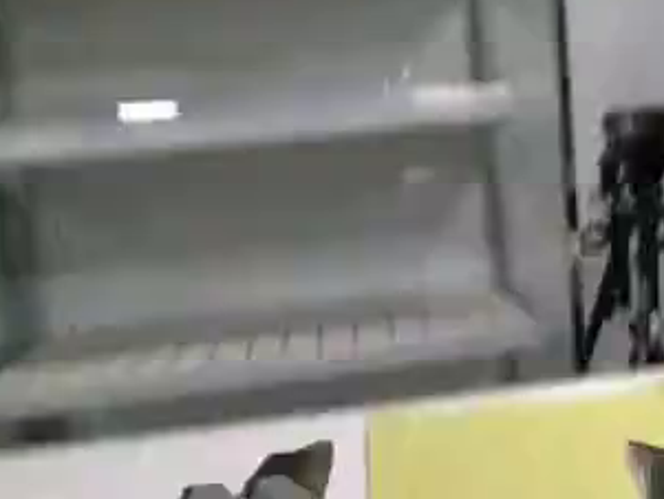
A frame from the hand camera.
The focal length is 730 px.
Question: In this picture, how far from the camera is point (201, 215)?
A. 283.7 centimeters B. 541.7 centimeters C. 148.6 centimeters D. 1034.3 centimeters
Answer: C.

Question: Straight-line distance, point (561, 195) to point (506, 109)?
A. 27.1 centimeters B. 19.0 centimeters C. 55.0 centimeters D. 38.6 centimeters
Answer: B.

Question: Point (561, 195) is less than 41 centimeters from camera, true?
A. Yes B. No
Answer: B.

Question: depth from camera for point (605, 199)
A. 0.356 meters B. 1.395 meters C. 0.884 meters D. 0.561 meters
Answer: B.

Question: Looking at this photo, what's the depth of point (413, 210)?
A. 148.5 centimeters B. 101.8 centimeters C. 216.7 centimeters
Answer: A.

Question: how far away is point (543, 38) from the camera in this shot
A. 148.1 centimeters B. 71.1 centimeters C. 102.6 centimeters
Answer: C.

